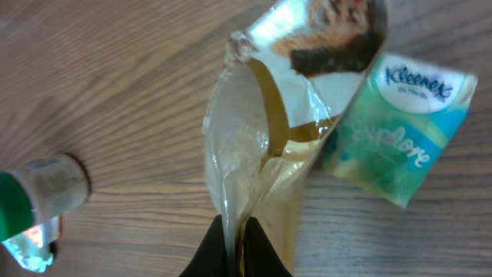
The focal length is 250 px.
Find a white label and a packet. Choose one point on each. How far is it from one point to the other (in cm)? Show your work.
White label: at (419, 87), depth: about 12.1 cm
Packet: at (405, 114), depth: about 12.4 cm
Difference in the image plane: about 1.4 cm
Depth difference = 12.4 - 12.1 = 0.3 cm
Straight-line distance = sqrt(difference in the image plane^2 + depth difference^2) = sqrt(1.4^2 + 0.3^2) = 1.4 cm
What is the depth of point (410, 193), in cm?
13.2
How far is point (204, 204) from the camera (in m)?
0.232
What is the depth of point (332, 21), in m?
0.148
